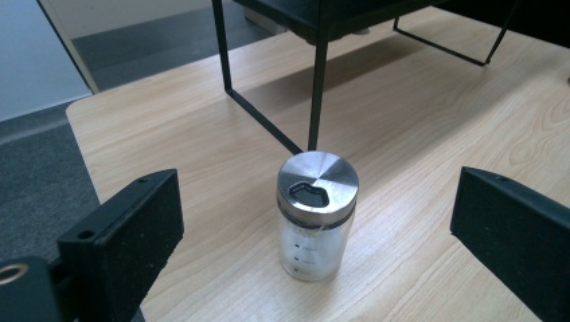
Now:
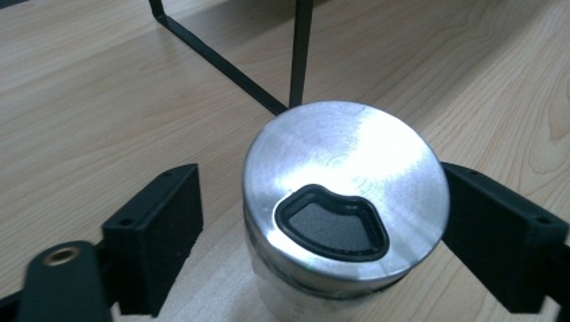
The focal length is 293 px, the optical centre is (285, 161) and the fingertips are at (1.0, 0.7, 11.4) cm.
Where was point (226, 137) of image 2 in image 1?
[266, 171]
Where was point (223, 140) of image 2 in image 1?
[264, 172]
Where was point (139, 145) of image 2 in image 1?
[209, 171]
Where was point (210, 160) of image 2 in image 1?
[255, 184]
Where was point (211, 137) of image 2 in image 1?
[256, 170]
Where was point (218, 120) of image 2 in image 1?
[261, 160]
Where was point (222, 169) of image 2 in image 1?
[262, 189]
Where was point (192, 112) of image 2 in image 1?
[245, 154]
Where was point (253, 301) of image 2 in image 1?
[274, 265]
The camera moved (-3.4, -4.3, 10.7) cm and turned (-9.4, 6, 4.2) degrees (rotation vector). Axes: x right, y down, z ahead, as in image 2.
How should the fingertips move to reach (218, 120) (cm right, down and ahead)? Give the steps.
Match in image 1: (261, 160)
Lens distortion: too large to triangulate
Depth by eye ~ 34.1 cm
Right of the camera = (x - centre x) * depth / focal length = (218 - 285) * 34.1 / 293 = -7.8 cm
Down from the camera = (y - centre y) * depth / focal length = (120 - 161) * 34.1 / 293 = -4.8 cm
From the fingertips = (right, down, depth) - fingertips = (-7.8, -4.8, 34.1) - (1.0, 0.7, 11.4) = (-8.8, -5.5, 22.7) cm
If I closed now, would that point be between the fingertips? no
